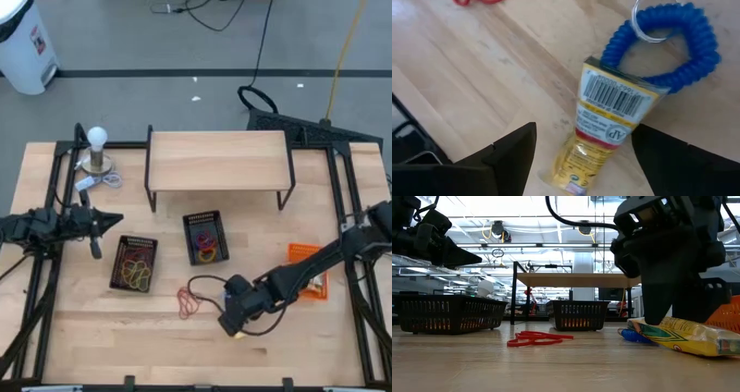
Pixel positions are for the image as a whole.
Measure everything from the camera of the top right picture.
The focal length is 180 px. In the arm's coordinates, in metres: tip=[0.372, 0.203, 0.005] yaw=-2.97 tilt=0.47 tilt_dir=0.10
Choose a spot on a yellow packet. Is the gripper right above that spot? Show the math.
Yellow packet: pixel (601, 122)
Going straight down, the gripper lands at: (583, 129)
Gap right in the picture ≈ 0.016 m
Gap up in the picture ≈ 0.016 m
Picture right, in the arm's axes = (cos(yaw), sin(yaw)) = (cos(-2.97), sin(-2.97)) = (-0.985, -0.171)
Picture up, in the arm's axes = (-sin(yaw), cos(yaw)) = (0.171, -0.985)
Move = gap right × picture right + gap up × picture up = 0.016 × (-0.985, -0.171) + 0.016 × (0.171, -0.985) = (-0.013, -0.018) m
Goal = tip + move = (0.372, 0.203) + (-0.013, -0.018) = (0.359, 0.185) m
Length of the move = √((-0.013)² + (-0.018)²) = 0.022 m
Lined up (within 0.02 m)? 0.022 ≥ 0.02, so no
